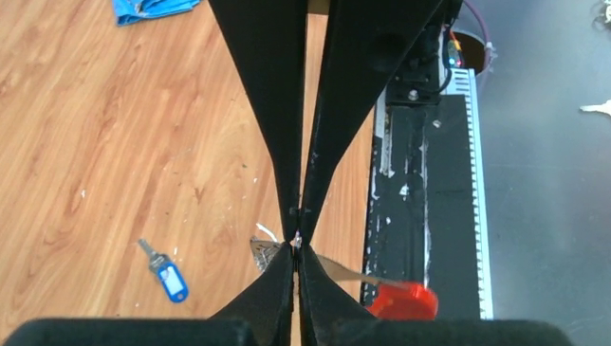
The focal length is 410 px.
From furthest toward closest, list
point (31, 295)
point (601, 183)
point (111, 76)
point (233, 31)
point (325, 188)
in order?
1. point (111, 76)
2. point (601, 183)
3. point (31, 295)
4. point (325, 188)
5. point (233, 31)

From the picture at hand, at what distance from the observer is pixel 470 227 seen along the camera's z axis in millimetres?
454

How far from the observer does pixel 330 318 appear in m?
0.08

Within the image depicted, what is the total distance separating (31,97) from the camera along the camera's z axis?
0.60m

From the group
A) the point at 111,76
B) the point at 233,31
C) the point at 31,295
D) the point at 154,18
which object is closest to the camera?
the point at 233,31

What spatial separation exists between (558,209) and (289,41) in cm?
47.7

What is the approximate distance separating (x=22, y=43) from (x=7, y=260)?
0.39m

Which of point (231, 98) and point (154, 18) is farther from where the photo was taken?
point (154, 18)

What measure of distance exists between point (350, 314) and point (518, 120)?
0.53 metres

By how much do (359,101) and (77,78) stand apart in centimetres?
63.7

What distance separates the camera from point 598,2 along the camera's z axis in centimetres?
63.1

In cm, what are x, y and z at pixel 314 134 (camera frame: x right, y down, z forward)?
(0.2, -1.0, 10.7)

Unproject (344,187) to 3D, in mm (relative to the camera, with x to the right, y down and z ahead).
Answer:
(46, 18, 491)

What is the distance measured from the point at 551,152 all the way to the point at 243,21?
519mm

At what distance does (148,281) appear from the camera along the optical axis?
0.44m

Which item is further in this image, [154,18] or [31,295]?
[154,18]

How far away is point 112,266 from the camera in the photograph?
453 millimetres

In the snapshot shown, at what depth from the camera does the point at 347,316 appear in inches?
3.14

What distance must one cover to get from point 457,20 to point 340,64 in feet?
2.02

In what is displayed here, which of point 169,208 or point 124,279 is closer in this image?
point 124,279

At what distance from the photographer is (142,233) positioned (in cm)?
47.3

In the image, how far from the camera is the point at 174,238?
468 millimetres

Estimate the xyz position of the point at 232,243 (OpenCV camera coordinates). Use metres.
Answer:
(-0.083, 0.080, 0.462)
